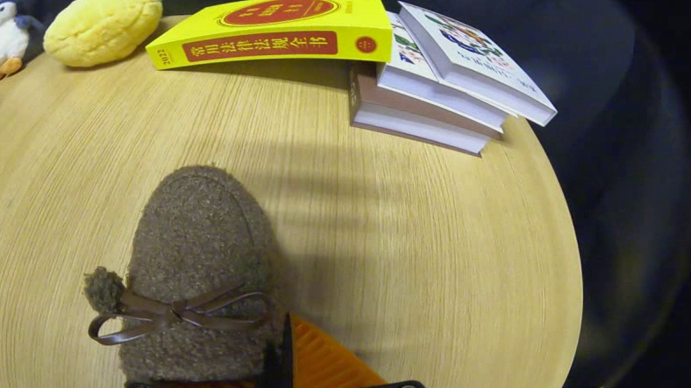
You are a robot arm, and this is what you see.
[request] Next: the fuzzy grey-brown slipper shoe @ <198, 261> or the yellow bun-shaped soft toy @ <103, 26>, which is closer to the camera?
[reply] The fuzzy grey-brown slipper shoe.
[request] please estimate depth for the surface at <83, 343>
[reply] 10.0 cm.
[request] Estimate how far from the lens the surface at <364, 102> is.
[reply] 23.5 cm.
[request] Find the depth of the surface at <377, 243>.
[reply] 20.0 cm.
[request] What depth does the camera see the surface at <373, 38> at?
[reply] 21.4 cm.
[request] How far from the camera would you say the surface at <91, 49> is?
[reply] 19.4 cm.
